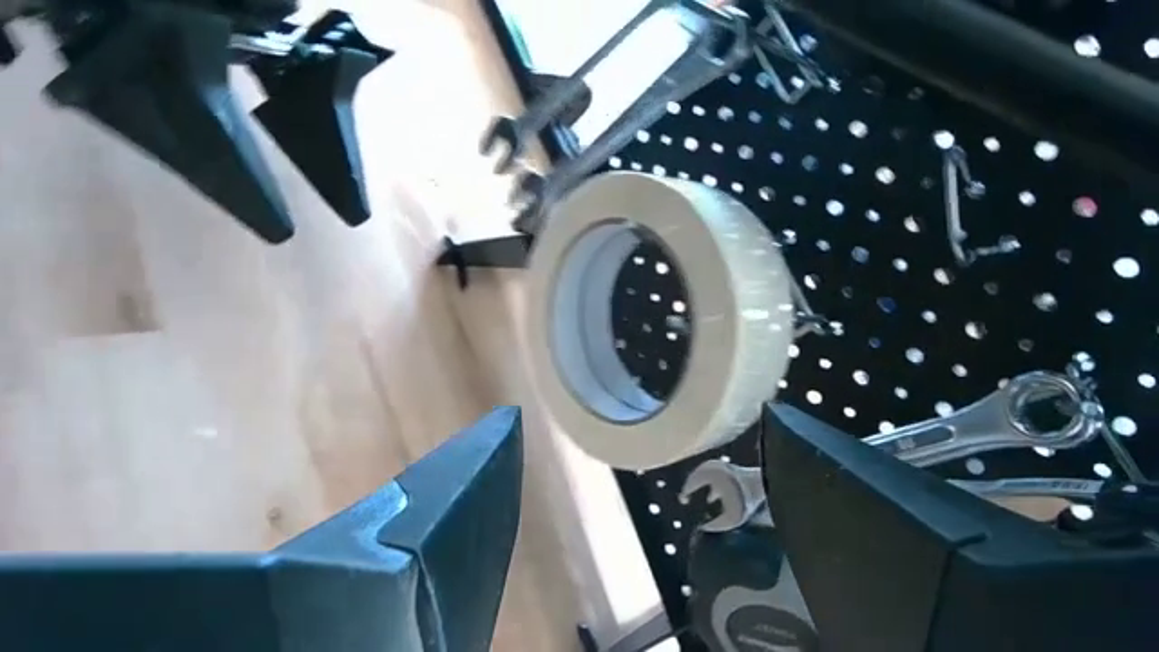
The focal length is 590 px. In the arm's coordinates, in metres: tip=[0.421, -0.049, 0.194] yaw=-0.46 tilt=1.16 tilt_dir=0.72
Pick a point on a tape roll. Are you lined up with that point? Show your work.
Tape roll: at (629, 207)
Spot straight below the gripper: (278, 609)
Offset right in the image ≈ 0.038 m
Offset up in the image ≈ 0.123 m
Image right, in the arm's axes = (cos(yaw), sin(yaw)) = (cos(-0.46), sin(-0.46)) = (0.896, -0.444)
Image up, in the arm's axes = (-sin(yaw), cos(yaw)) = (0.444, 0.896)
Move = offset right · image right + offset up · image up = 0.038 · (0.896, -0.444) + 0.123 · (0.444, 0.896) = (0.089, 0.093) m
New position = tip + move = (0.421, -0.049) + (0.089, 0.093) = (0.510, 0.044) m
Distance to move = √(0.089² + 0.093²) = 0.129 m
Lined up (within 0.02 m)? 0.129 ≥ 0.02, so no
